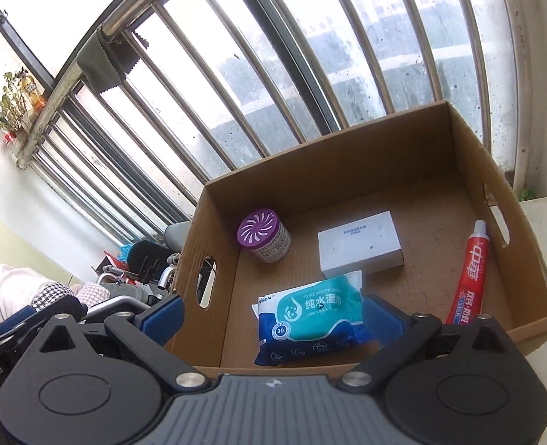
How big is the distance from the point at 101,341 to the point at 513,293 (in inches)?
12.33

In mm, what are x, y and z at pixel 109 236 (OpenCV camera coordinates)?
(-894, 68, 1363)

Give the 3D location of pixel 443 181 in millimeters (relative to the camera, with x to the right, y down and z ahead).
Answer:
(227, -56, 331)

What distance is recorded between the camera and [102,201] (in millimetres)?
1096

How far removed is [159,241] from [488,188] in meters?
1.27

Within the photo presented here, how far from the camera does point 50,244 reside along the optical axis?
1117mm

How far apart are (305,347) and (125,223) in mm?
1189

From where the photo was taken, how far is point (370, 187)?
376mm

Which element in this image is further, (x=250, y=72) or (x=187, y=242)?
(x=250, y=72)

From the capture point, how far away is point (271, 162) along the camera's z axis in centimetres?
36.6

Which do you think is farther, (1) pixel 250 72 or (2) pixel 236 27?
(1) pixel 250 72

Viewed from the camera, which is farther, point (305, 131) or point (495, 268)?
point (305, 131)

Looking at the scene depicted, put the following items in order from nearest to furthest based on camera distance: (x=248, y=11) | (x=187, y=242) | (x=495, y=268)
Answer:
(x=495, y=268), (x=187, y=242), (x=248, y=11)

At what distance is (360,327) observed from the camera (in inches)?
9.70

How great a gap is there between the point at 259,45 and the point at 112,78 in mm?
364

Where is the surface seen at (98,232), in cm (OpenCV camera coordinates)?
(-97.3, 5.2, 136.3)

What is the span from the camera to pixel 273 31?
466 millimetres

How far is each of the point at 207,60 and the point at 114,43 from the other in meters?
0.24

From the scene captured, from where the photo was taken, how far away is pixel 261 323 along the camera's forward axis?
279 millimetres

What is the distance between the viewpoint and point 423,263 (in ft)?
0.96

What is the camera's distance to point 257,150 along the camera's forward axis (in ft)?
2.20

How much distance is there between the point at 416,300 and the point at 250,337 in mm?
209

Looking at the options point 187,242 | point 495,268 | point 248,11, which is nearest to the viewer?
point 495,268
